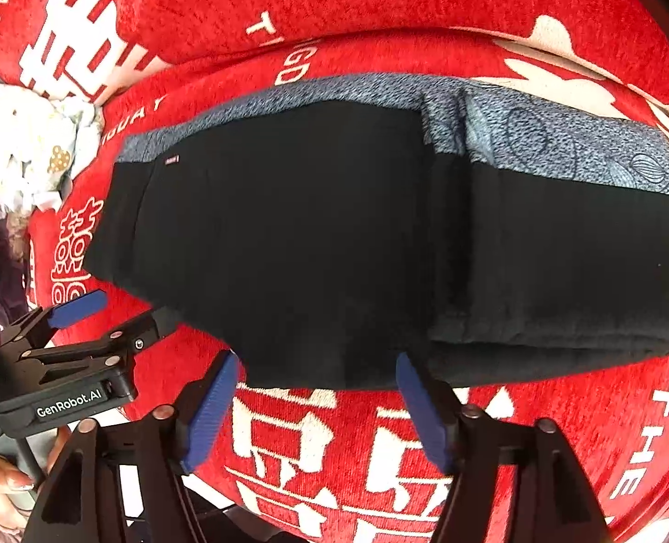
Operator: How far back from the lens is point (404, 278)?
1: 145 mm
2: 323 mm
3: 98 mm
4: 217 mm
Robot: 1
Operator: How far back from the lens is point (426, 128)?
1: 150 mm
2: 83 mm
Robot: 1
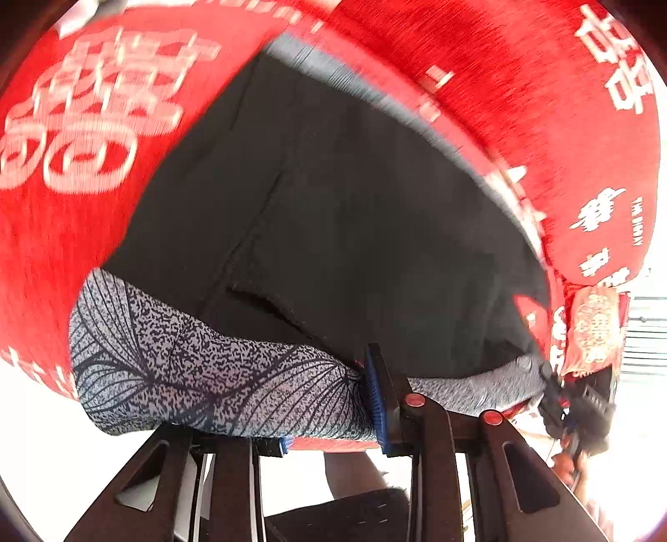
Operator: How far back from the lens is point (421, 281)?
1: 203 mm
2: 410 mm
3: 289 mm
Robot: 1
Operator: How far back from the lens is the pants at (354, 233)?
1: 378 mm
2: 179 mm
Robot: 2
